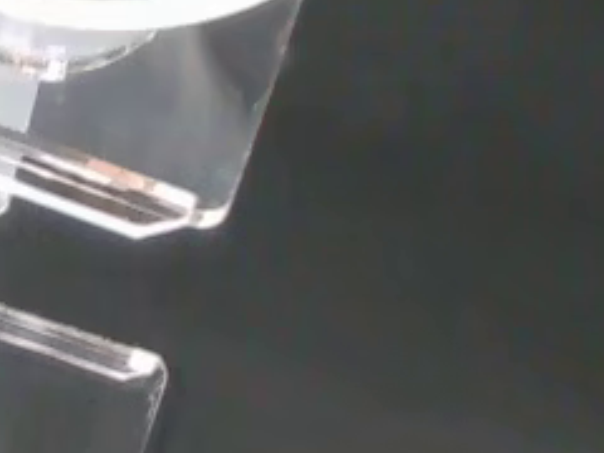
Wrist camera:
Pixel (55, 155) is 174 mm above the table.
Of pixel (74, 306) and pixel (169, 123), pixel (74, 306) is lower.
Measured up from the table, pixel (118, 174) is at 174 mm.
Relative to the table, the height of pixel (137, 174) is 174 mm.
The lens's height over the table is 364 mm.
